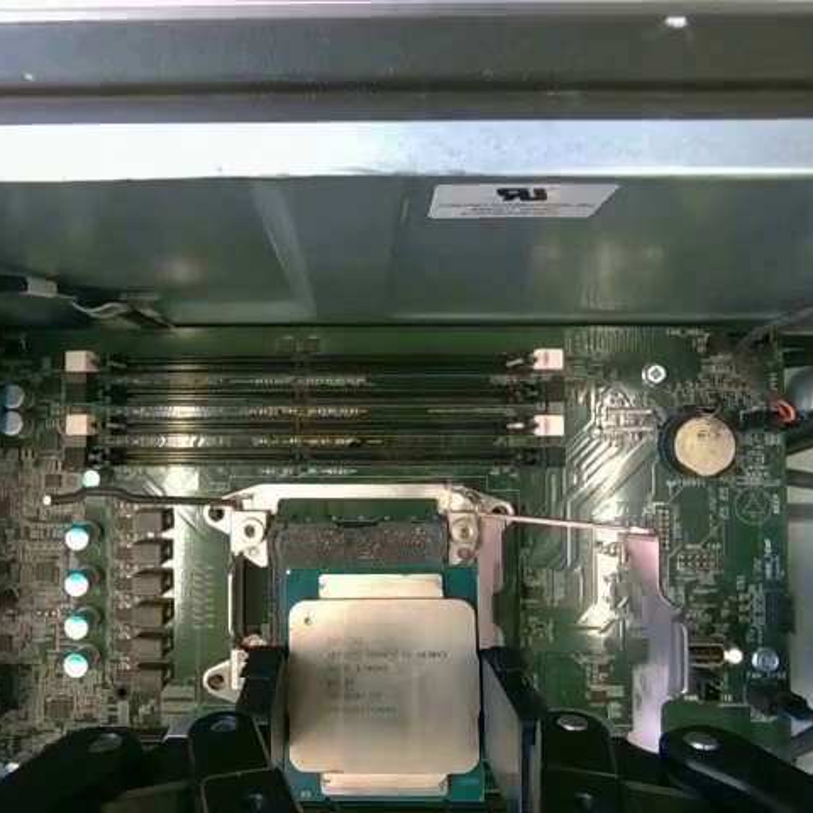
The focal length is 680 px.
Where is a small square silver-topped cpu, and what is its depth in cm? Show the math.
Location: (383, 669)
Edges: (383, 600), (383, 773)
Span in pixels = 773 − 600 = 173 px
True span ≈ 3.8 cm
Distance = focal length × true span / span in pixels = 680 × 3.8 / 173 = 14.9 cm
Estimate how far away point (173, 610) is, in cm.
22.5
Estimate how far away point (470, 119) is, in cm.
7.8
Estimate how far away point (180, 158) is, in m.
0.080
